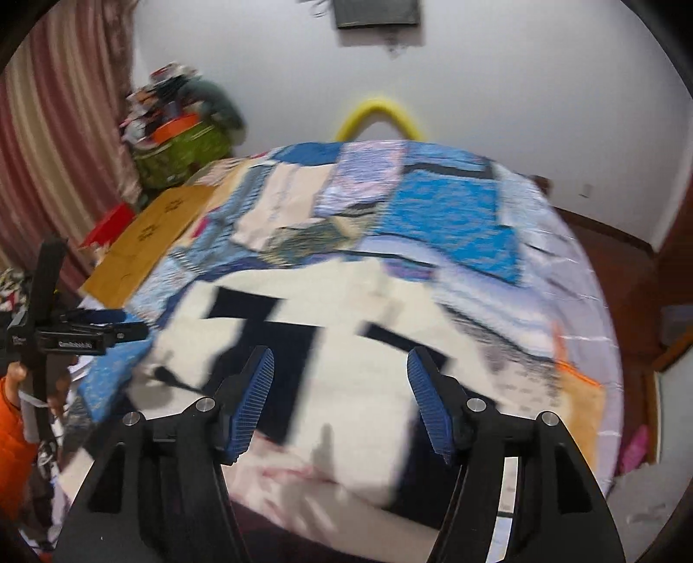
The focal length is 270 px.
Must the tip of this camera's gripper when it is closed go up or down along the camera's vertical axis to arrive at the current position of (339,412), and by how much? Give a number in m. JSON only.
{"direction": "down", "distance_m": 0.071}

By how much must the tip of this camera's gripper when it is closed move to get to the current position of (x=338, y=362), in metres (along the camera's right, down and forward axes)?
(-0.001, 0.031, 0.107)

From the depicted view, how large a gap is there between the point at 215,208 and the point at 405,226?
0.468 m

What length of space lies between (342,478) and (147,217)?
3.142 feet

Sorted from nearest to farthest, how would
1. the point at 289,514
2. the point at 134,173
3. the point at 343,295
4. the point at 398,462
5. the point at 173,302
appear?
the point at 289,514, the point at 398,462, the point at 343,295, the point at 173,302, the point at 134,173

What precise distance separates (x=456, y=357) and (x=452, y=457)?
0.703 ft

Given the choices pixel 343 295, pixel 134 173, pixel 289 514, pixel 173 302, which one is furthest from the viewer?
pixel 134 173

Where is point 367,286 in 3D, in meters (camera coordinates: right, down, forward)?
(0.031, -0.002, 0.285)

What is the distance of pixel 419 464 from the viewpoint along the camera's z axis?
184 millimetres

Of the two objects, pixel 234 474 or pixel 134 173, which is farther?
pixel 134 173

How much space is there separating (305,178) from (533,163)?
4.196 ft

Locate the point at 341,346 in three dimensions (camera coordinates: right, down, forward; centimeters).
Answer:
(0.3, 5.5, 24.4)

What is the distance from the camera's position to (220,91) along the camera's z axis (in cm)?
114.2

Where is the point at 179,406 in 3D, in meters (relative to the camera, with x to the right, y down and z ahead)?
(-0.165, 0.124, 0.223)

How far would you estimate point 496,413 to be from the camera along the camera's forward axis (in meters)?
0.067

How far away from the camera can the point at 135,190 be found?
1.327 m

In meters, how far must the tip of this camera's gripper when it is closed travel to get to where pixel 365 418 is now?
0.113

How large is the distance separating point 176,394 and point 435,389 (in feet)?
0.895

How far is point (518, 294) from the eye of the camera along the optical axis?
1.104 ft

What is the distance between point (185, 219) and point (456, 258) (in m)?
0.717

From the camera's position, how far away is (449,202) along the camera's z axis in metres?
0.483

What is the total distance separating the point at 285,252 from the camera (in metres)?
0.431

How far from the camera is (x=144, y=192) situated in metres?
1.432

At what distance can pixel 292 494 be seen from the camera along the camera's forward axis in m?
0.164

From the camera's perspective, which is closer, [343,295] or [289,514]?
[289,514]

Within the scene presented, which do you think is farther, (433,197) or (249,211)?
(249,211)

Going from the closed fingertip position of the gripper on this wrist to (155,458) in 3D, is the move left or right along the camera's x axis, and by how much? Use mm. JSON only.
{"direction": "left", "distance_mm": 59}
